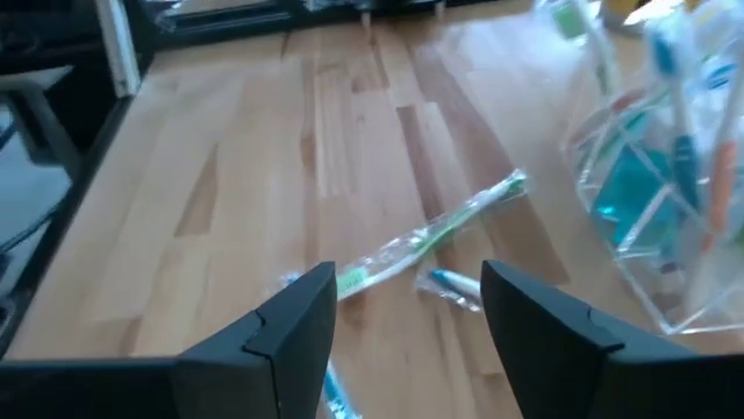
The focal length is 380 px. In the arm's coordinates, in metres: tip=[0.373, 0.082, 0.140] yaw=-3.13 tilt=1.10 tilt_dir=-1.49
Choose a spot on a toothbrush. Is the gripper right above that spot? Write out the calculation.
Toothbrush: at (665, 50)
Going straight down, the gripper lands at: (432, 411)
Error right in the picture: about 0.116 m
Error up in the picture: about 0.102 m
Picture right, in the arm's axes = (cos(yaw), sin(yaw)) = (cos(-3.13), sin(-3.13)) = (-1.000, -0.012)
Picture up, in the arm's axes = (-sin(yaw), cos(yaw)) = (0.012, -1.000)
Move = error right * picture right + error up * picture up = 0.116 * (-1.000, -0.012) + 0.102 * (0.012, -1.000) = (-0.115, -0.103) m
Target = tip + move = (0.373, 0.082) + (-0.115, -0.103) = (0.258, -0.021) m
Length of the move = sqrt((-0.115)^2 + (-0.103)^2) = 0.154 m
Lined up (within 0.02 m)? 0.154 >= 0.02, so no
